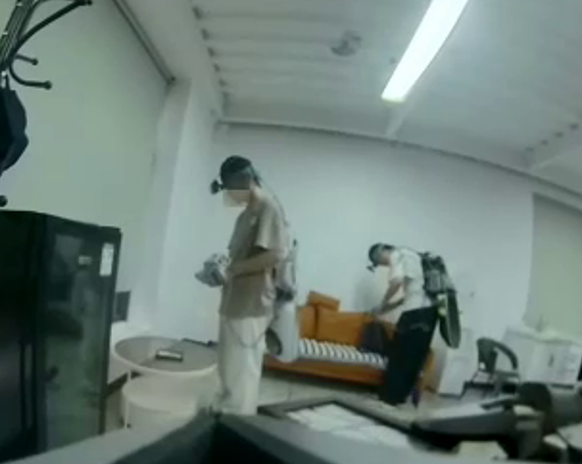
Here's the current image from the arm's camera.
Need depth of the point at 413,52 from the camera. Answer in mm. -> 1798 mm
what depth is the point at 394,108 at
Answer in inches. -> 118.0 in
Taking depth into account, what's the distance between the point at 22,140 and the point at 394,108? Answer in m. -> 3.201 m
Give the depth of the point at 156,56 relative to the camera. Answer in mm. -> 1970 mm
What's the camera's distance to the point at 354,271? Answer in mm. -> 3140 mm
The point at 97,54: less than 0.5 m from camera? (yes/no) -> no
